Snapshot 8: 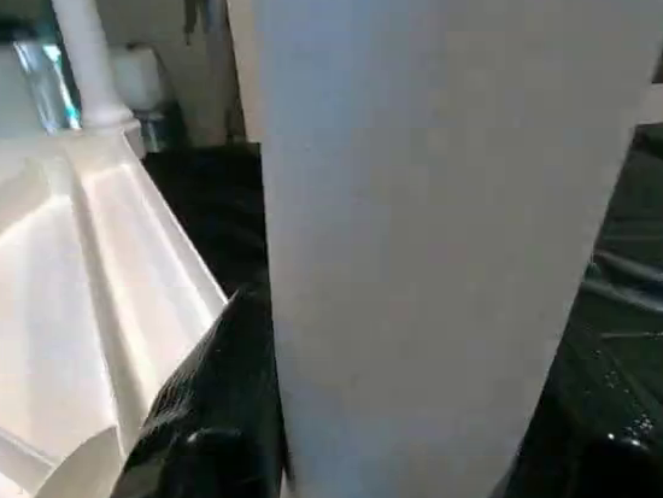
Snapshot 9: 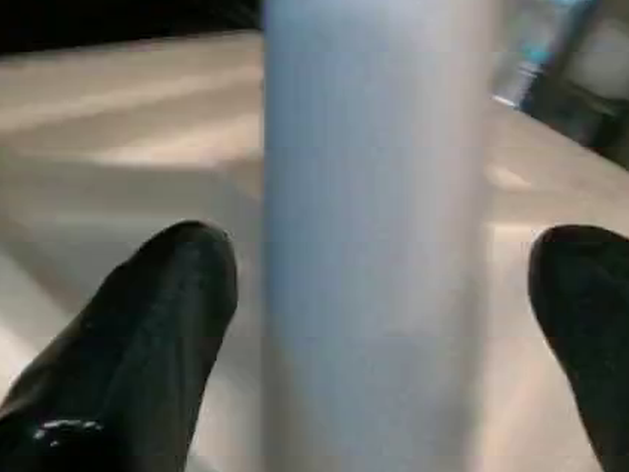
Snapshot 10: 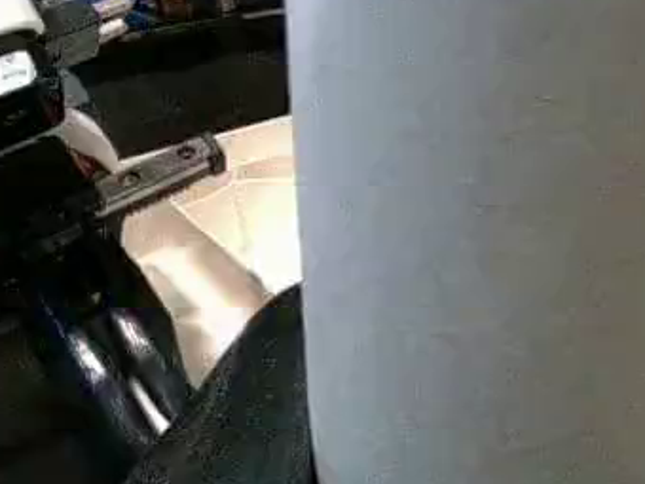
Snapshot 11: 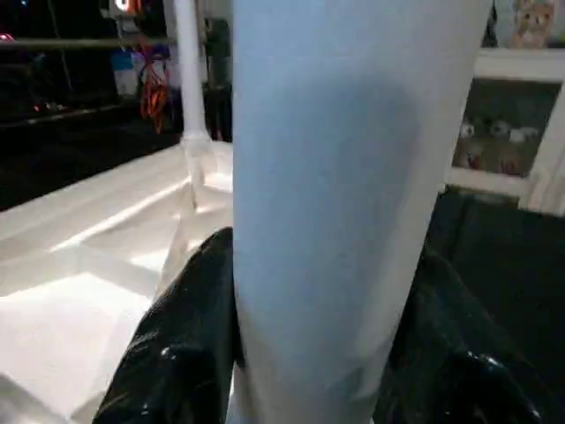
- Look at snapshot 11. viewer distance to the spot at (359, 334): 6.4cm
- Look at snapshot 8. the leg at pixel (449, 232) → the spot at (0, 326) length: 26.5cm
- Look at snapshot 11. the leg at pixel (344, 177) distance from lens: 5.1cm
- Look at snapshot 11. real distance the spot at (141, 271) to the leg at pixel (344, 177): 31.7cm
